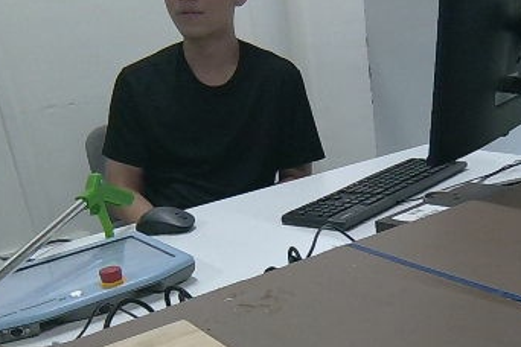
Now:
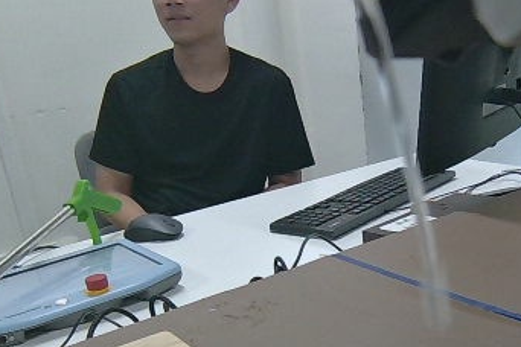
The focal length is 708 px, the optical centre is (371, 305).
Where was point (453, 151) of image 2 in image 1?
[465, 141]
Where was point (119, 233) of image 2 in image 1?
[131, 226]
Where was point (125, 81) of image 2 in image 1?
[135, 75]
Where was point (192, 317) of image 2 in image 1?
[208, 306]
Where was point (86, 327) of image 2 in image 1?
[102, 318]
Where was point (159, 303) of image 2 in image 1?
[174, 294]
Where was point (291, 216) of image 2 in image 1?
[302, 208]
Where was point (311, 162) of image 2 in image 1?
[321, 155]
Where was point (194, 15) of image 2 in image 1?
[206, 10]
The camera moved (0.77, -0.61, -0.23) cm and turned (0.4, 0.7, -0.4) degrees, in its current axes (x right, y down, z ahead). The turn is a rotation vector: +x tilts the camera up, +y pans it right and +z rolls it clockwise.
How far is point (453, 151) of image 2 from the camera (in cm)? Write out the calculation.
Same point in image 1: (465, 141)
Lens distortion: small
Without the rotation = (465, 141) rotated by (-0.4, -0.7, 0.4) degrees = (457, 147)
Parallax in x = 457 - 453 = 4 px, too small to triangulate
Depth by eye ~ 100.2 cm
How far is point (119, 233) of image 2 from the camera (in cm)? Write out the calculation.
Same point in image 1: (131, 226)
Lens distortion: small
Without the rotation = (131, 226) rotated by (-0.4, -0.7, 0.4) degrees = (122, 229)
Parallax in y = 229 - 233 = -4 px, too small to triangulate
Depth by eye ~ 132.9 cm
